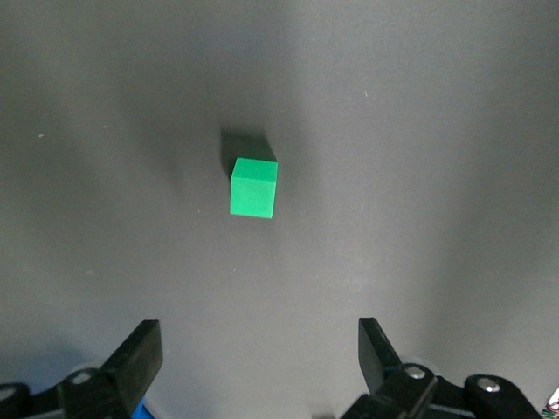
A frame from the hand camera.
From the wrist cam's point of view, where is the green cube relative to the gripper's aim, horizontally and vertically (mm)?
Left 11 millimeters, up 82 millimeters
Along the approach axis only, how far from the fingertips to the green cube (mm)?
109 millimeters
